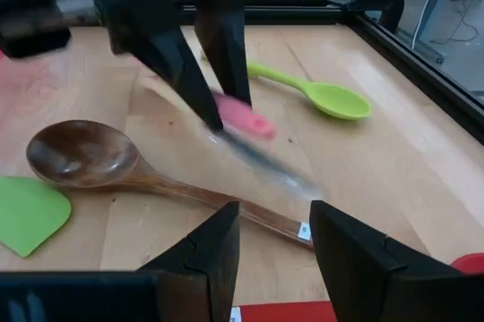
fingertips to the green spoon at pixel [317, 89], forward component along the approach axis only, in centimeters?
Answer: Looks like 18.7 centimeters.
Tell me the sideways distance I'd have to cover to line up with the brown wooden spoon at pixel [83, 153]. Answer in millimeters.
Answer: 120 millimeters left, approximately.
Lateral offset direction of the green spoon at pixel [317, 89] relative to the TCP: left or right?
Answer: Should be right.
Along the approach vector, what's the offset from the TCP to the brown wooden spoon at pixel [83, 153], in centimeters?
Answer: Around 8.8 centimeters to go.
